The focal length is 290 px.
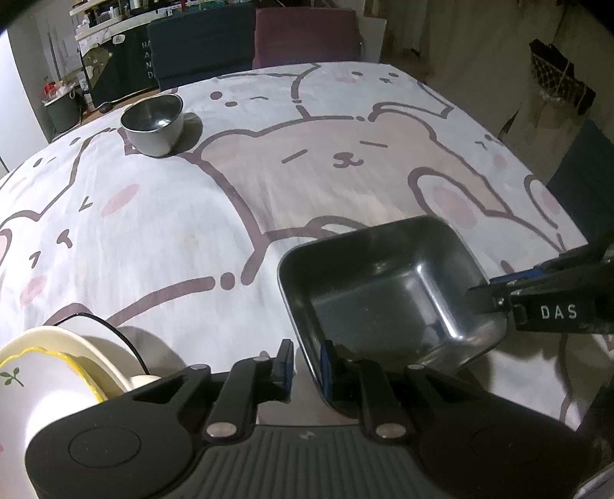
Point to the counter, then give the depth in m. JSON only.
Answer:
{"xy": [172, 214], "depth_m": 0.247}

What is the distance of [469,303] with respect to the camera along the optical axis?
0.181 metres

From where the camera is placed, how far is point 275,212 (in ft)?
0.829

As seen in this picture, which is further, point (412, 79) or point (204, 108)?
point (412, 79)

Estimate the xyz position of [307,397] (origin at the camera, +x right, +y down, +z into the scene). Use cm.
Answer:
(0.1, 7.7, 17.7)

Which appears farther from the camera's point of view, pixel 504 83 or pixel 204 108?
pixel 504 83

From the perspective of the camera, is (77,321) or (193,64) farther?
(193,64)

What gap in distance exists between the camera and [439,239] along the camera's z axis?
198mm

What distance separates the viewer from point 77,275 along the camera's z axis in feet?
0.684

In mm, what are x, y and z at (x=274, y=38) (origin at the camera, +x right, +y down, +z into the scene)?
(-185, -1433, 1246)

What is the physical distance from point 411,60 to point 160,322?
10.334ft

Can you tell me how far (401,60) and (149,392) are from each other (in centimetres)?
310.7

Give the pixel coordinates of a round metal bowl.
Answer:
(153, 125)

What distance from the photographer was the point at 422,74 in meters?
2.137

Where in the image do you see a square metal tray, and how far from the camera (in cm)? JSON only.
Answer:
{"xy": [383, 303], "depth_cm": 20.7}

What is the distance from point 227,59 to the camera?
81.6 cm

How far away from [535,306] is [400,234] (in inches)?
4.44

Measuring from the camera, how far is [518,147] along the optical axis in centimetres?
167.2

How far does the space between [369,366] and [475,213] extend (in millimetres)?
262

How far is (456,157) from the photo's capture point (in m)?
0.324
